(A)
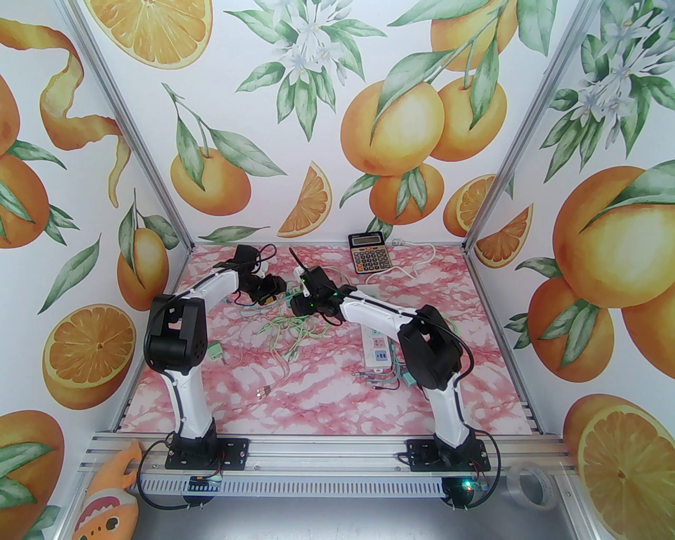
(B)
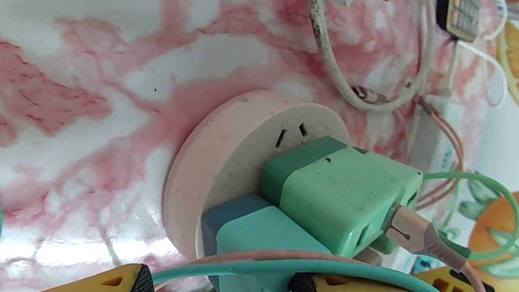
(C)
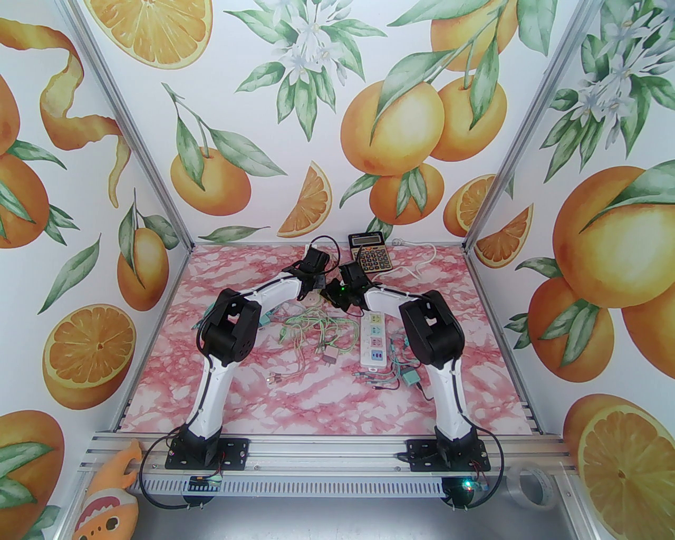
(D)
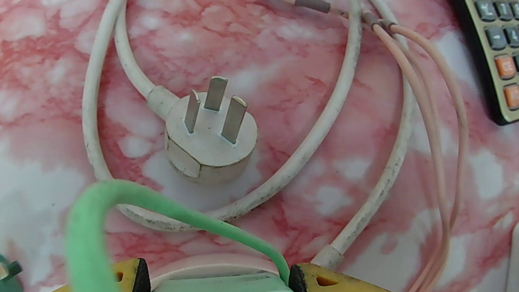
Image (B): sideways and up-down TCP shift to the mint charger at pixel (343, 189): 5.0 cm right and 0.5 cm up.
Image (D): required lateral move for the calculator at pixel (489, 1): Right.
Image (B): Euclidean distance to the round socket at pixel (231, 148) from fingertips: 4.8 cm.
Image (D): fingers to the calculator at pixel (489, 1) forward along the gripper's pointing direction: 10.2 cm.
